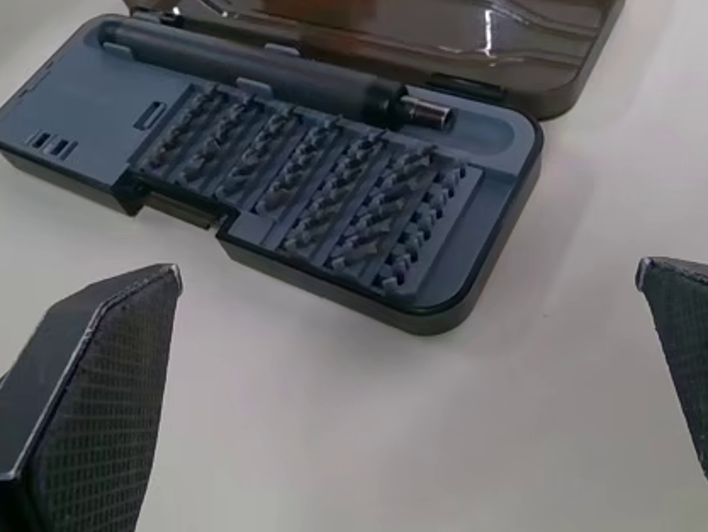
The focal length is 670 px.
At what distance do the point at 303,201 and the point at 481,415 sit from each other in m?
0.088

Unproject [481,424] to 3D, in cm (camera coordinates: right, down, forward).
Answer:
(3.3, 4.1, 18.0)

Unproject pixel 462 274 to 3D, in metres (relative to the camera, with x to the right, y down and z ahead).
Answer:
(0.031, 0.002, 0.196)

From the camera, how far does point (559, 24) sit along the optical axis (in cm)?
25.1

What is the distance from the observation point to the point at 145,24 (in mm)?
270

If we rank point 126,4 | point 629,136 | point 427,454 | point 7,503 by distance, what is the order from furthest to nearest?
point 126,4 → point 629,136 → point 427,454 → point 7,503

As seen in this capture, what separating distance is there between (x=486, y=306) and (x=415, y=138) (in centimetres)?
6.5

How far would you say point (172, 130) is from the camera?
0.798 feet

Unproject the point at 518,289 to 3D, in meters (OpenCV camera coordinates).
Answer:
(0.049, 0.007, 0.202)

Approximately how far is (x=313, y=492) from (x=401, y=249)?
7.4cm

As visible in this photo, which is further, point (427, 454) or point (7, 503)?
point (427, 454)

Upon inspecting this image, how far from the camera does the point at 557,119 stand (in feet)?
0.770

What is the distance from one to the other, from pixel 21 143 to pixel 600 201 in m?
0.213

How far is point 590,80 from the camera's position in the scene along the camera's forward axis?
0.242 meters

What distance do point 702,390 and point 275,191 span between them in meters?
0.150

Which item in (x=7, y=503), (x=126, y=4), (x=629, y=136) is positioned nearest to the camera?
(x=7, y=503)

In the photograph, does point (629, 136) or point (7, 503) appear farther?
point (629, 136)

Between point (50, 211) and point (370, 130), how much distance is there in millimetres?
128

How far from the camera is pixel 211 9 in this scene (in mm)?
295

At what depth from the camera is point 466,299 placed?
0.191 m

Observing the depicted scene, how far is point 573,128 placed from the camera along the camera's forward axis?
232 mm

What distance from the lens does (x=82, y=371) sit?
2.61 inches
